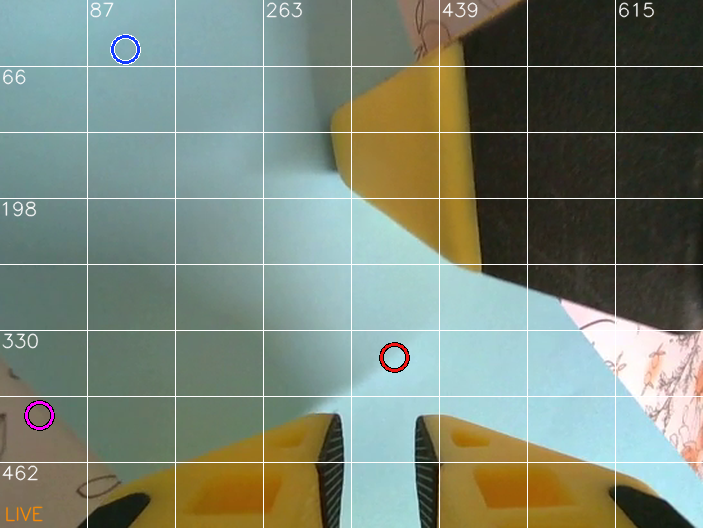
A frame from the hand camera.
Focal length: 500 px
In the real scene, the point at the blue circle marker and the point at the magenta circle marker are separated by 5.9 cm, point to point.
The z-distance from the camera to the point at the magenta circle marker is 8.0 cm.
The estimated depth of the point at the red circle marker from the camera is 12.3 cm.
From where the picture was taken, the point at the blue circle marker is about 7.9 cm away.
